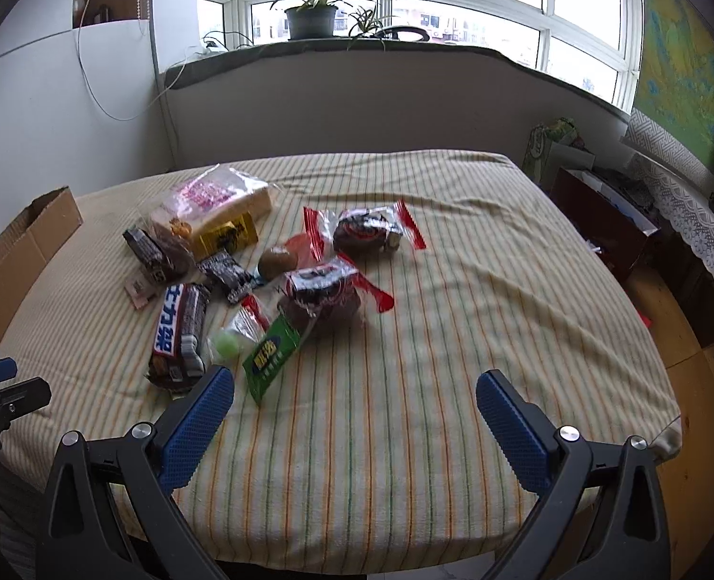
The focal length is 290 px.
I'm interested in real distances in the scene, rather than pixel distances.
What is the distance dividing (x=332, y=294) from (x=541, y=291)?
15.4 cm

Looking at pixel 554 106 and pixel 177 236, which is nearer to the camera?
pixel 177 236

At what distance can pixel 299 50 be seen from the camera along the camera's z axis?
21.09 inches

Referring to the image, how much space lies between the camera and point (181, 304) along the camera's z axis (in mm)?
157

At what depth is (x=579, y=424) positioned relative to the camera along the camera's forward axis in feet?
0.387

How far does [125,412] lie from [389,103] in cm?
79.2

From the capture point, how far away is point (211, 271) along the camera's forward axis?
192 mm

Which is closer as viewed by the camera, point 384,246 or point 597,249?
point 384,246

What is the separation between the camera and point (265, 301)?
0.185 metres

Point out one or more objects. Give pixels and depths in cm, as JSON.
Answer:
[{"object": "big bar", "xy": [180, 333], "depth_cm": 14.4}, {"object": "cloth", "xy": [446, 318], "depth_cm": 17.7}, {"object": "kiwi", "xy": [277, 261], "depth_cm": 19.4}, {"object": "green packet", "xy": [270, 356], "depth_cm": 13.4}]

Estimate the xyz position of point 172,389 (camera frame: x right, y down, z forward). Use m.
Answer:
(-0.101, 0.055, 0.131)

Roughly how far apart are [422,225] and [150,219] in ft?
0.803

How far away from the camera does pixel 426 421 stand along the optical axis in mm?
133

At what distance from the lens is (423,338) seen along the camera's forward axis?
0.168 m

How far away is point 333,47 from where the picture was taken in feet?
1.752

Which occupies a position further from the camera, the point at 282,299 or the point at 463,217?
the point at 463,217

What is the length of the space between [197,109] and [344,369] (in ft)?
2.787

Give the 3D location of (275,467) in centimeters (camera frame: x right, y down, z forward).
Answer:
(-3.8, 8.3, 11.5)
